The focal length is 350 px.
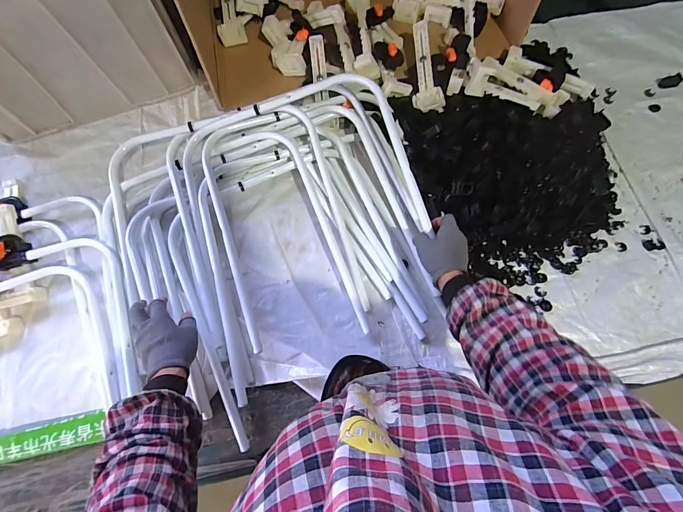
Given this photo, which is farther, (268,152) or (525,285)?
(268,152)

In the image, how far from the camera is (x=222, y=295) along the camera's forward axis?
0.634 m

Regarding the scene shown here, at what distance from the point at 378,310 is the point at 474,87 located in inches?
19.88

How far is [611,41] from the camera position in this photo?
870 millimetres

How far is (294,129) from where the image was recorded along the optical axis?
75.9 centimetres

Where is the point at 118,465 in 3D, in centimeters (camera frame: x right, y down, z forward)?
(-22.8, 21.5, 36.3)

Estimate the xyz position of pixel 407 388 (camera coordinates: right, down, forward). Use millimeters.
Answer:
(53, 105, 282)

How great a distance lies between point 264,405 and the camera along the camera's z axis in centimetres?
61.7

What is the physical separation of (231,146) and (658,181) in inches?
34.92

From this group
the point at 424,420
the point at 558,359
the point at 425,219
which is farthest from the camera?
the point at 425,219

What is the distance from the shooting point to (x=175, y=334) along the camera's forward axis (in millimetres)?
505

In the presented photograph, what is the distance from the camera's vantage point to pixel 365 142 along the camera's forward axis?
0.715 m

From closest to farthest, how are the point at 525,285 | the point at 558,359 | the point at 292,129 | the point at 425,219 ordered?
the point at 558,359, the point at 425,219, the point at 525,285, the point at 292,129

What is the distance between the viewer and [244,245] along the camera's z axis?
718mm

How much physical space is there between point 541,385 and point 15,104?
1093 millimetres

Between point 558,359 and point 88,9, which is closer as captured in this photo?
point 558,359

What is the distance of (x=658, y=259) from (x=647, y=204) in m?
0.120

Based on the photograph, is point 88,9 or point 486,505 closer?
point 486,505

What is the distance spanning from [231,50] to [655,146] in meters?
0.999

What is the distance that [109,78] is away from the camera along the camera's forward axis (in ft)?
2.579

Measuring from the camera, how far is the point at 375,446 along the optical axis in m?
0.195

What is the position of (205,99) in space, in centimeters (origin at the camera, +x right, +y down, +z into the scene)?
(-33.0, -38.2, 86.5)

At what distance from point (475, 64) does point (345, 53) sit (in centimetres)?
28.6
